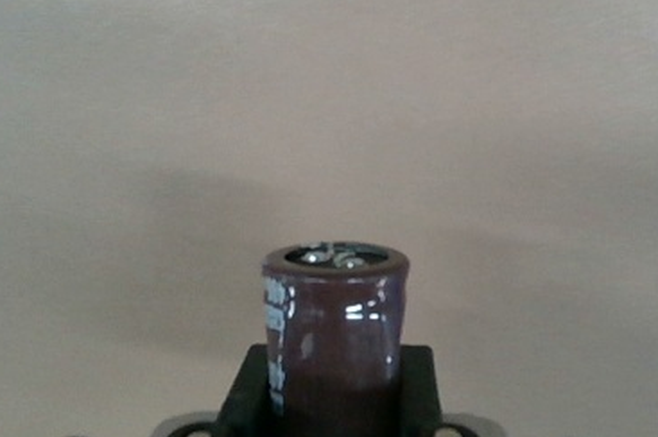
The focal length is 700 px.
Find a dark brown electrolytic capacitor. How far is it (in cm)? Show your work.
Position in the image: (334, 292)
Endpoints: (273, 405), (395, 405)
Size in the image = 395 - 273 = 122 px
True size ≈ 2.4 cm
Distance from the camera = focal length × true size / size in the image = 700 × 2.4 / 122 = 13.8 cm
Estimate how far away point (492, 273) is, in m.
0.23
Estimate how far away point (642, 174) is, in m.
0.22
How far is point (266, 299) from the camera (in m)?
0.14
